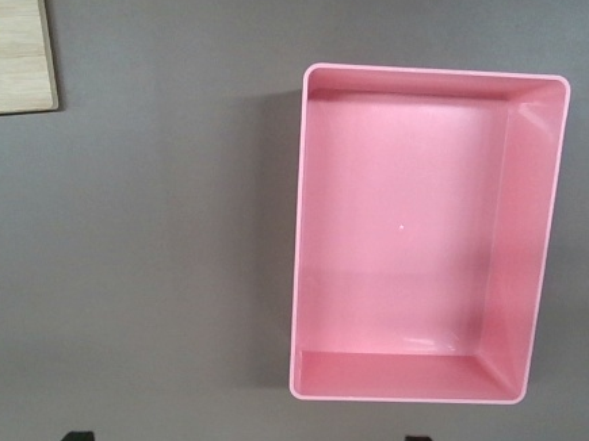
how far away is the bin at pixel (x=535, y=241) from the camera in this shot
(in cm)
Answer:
50.6 cm.
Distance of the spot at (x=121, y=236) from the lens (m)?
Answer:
0.582 m.
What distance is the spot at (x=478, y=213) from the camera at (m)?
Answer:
0.589 m.
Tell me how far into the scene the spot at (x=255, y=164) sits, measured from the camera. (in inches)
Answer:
22.7 in.
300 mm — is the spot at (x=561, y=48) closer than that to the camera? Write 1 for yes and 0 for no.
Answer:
0
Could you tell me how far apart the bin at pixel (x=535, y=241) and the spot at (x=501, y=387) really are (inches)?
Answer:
6.3 in.
